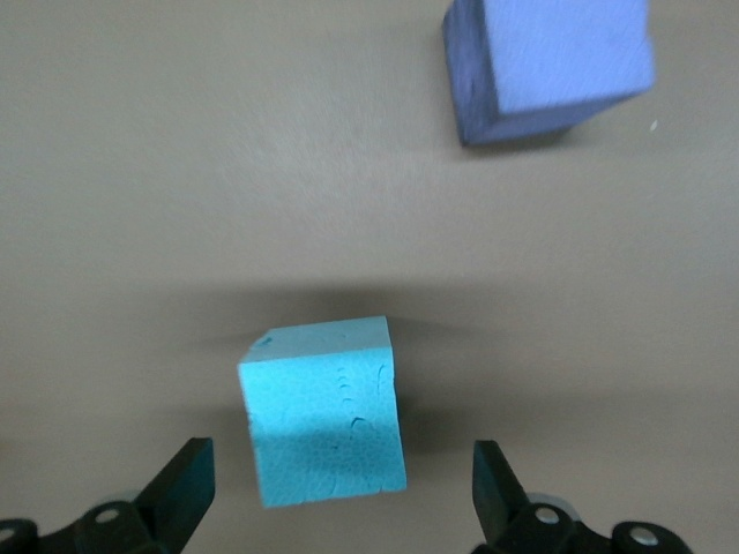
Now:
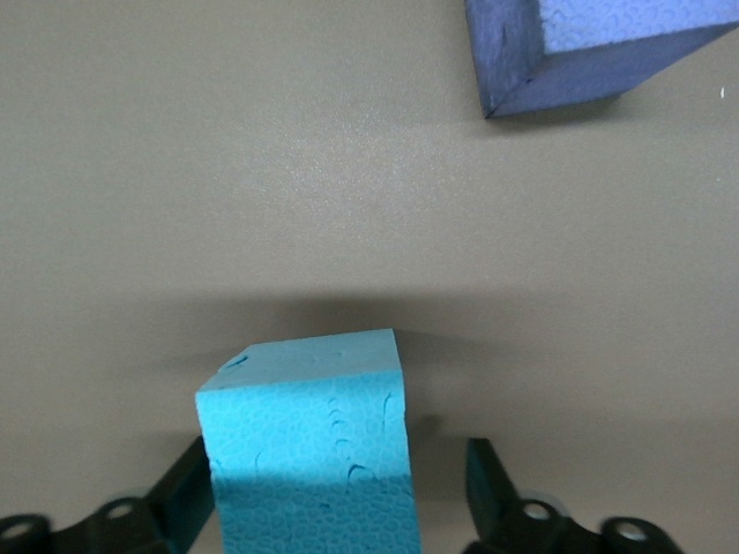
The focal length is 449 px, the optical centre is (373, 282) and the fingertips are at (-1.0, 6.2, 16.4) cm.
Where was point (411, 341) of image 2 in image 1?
[400, 325]
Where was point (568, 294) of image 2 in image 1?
[529, 288]
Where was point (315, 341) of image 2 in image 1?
[324, 325]
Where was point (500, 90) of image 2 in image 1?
[471, 128]
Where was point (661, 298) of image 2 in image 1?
[607, 291]
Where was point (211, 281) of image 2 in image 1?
[237, 277]
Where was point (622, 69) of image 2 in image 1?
[564, 116]
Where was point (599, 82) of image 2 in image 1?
[550, 122]
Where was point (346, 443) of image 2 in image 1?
[350, 401]
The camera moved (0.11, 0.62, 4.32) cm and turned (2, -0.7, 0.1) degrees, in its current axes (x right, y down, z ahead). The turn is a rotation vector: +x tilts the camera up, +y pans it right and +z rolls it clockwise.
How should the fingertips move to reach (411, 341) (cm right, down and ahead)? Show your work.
Match in image 1: (400, 325)
Lens distortion: small
With the camera's turn undone = (400, 325) rotated by (-2, 0.7, -0.1) degrees = (406, 341)
Disparity in x = 406 - 411 = -5 px, too small to triangulate
Estimated depth ≈ 18.6 cm
Right of the camera = (x - centre x) × depth / focal length = (411 - 373) × 18.6 / 449 = 1.6 cm
Down from the camera = (y - centre y) × depth / focal length = (341 - 282) × 18.6 / 449 = 2.4 cm
Offset = (right, down, depth) - fingertips = (1.6, 2.4, 18.6) - (-1.0, 6.2, 16.4) = (2.6, -3.8, 2.2) cm
Would the fingertips close on that exact spot? no
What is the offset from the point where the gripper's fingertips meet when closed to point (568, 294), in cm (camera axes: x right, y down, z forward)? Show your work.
Match in image 1: (529, 288)
Lens distortion: small
With the camera's turn undone = (529, 288) rotated by (-2, 0.7, -0.1) degrees = (535, 303)
Disparity in x = 535 - 568 = -33 px
Pixels from centre = 535 - 373 = 162 px
Depth = (focal length × move right - pixels from centre × move ahead) / disparity = (449 × 0.11 - 162 × 4.32) / (-33) = (49.39 - 699.84) / (-33) = -650.45 / (-33) = 19.7 cm
Right of the camera = (x - centre x) × depth / focal length = (568 - 373) × 19.7 / 449 = 8.6 cm
Down from the camera = (y - centre y) × depth / focal length = (294 - 282) × 19.7 / 449 = 0.5 cm
Offset = (right, down, depth) - fingertips = (8.6, 0.5, 19.7) - (-1.0, 6.2, 16.4) = (9.6, -5.7, 3.3) cm
Would the fingertips close on that exact spot? no
